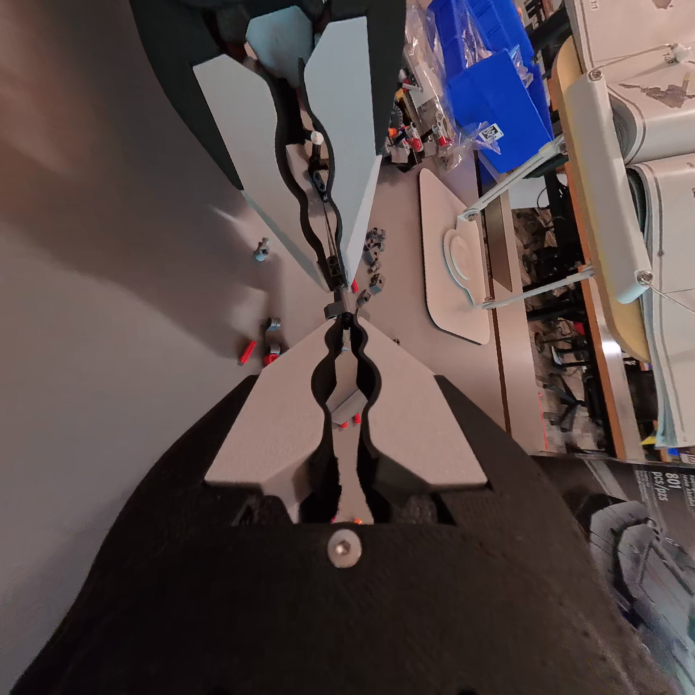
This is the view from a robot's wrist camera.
farthest of point (x=673, y=23) and point (x=207, y=494): Point (x=673, y=23)
point (x=527, y=498) distance to camera: 61 millimetres
point (x=396, y=32) camera range: 102 millimetres
